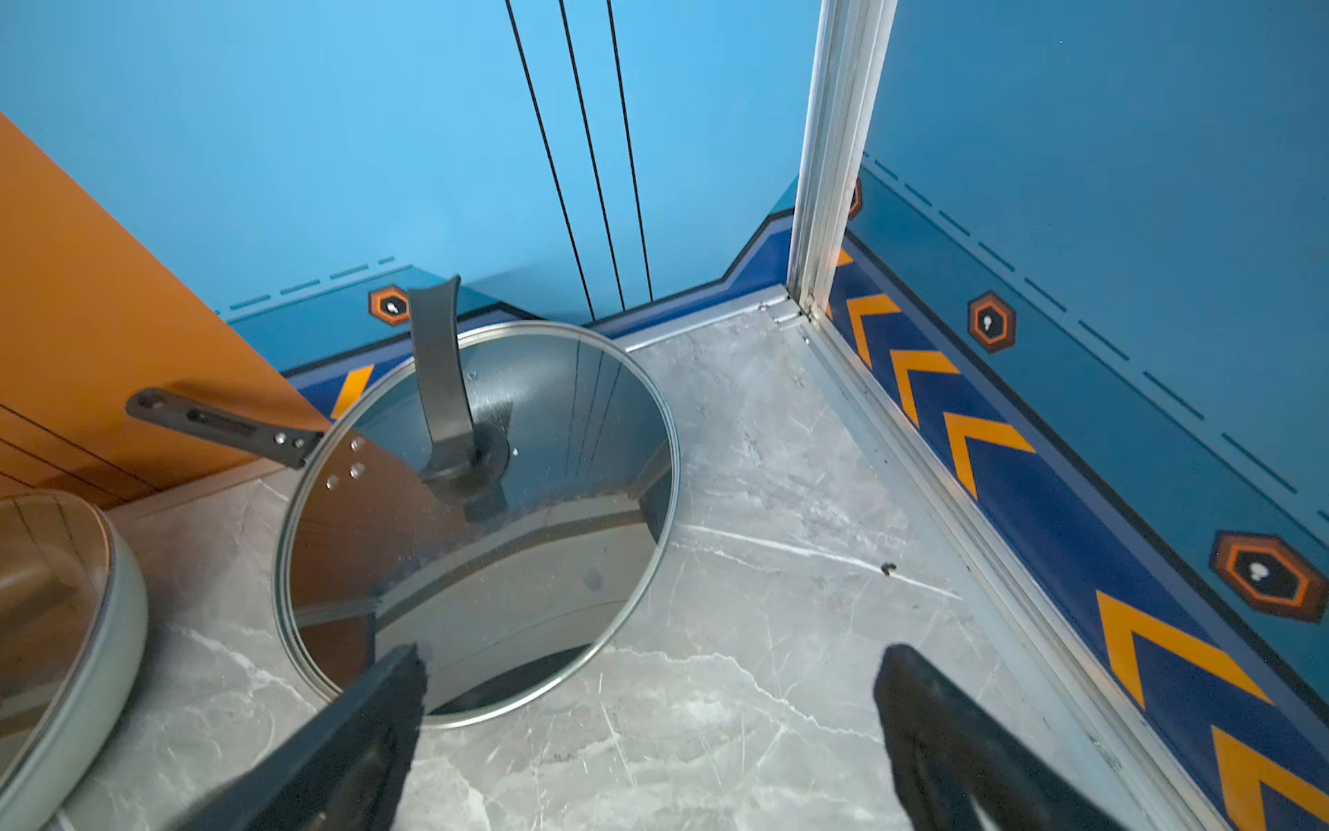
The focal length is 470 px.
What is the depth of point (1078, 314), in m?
0.302
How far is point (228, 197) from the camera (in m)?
0.358
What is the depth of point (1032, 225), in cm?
31.4
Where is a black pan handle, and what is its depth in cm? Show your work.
Location: (154, 405)
Edges: (127, 402), (312, 451)
Size in pixels = √((312 − 127)² + (451 − 402)²) = 191 px
Actual size ≈ 16.9 cm
Depth = focal length × actual size ÷ size in pixels = 470 × 16.9 ÷ 191 = 41.6 cm
